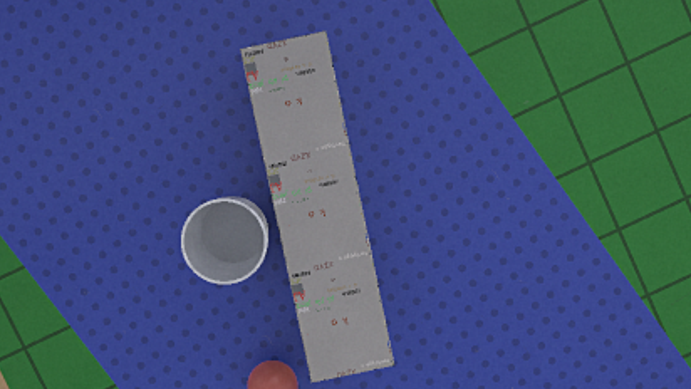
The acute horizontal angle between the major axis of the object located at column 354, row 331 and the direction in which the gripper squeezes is 78°.
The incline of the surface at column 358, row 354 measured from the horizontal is 0°.
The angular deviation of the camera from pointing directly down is 6°.
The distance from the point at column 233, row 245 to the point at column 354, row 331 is 122 mm.
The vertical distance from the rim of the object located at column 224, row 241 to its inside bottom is 73 mm.
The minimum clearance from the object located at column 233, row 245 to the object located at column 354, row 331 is 8 mm.
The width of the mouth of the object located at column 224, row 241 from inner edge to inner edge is 55 mm.
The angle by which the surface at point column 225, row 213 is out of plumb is 89°.
